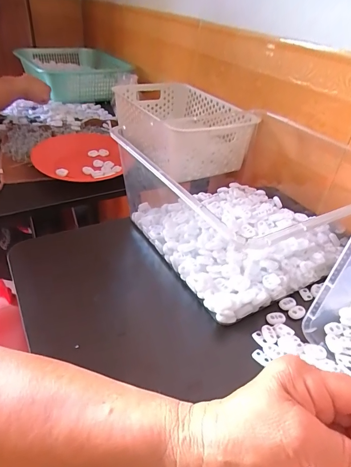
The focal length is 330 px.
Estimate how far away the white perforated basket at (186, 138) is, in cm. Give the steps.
Opposite edges: (112, 90), (248, 149)
Actual size ~ 33.0 cm
Apparent size = sqrt((248 - 112)**2 + (149 - 90)**2) = 148 px
Distance = focal length * actual size / apparent size = 330 * 33.0 / 148 = 73.6 cm
